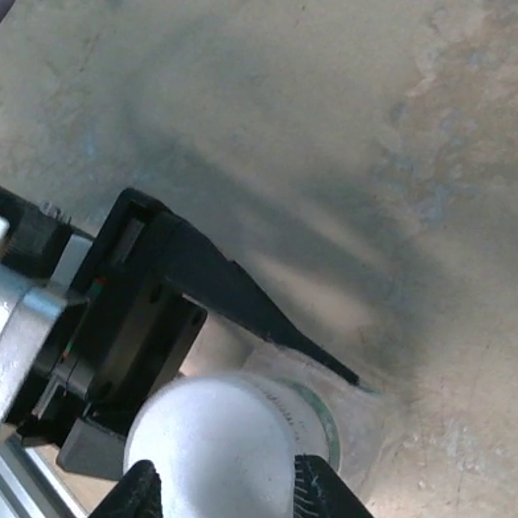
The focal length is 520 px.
how far do my fingers have to go to hit the white cap at (220, 497), each way

1 mm left / 5 mm down / 2 mm forward

